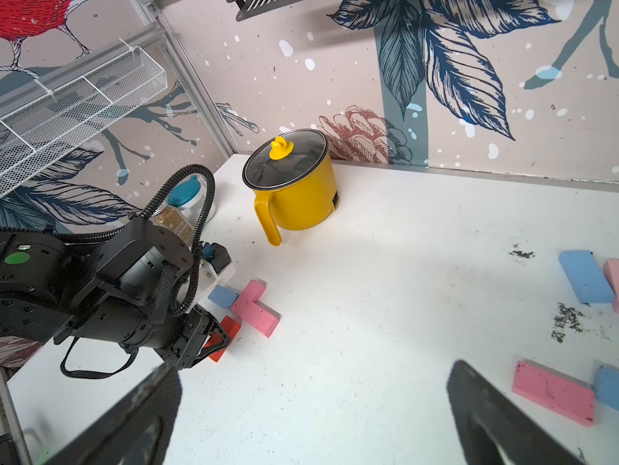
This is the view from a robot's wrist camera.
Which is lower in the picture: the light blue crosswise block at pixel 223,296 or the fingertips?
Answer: the fingertips
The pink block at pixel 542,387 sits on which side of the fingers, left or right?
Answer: right
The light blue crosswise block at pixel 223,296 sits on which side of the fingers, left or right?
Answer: left
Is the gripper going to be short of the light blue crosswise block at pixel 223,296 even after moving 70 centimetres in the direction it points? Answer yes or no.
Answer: no
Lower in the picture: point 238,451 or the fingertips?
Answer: point 238,451
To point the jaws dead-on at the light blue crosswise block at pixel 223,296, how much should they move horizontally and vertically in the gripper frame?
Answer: 16.4 centimetres left, 24.1 centimetres down
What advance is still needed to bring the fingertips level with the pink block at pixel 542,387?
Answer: 11.4 centimetres
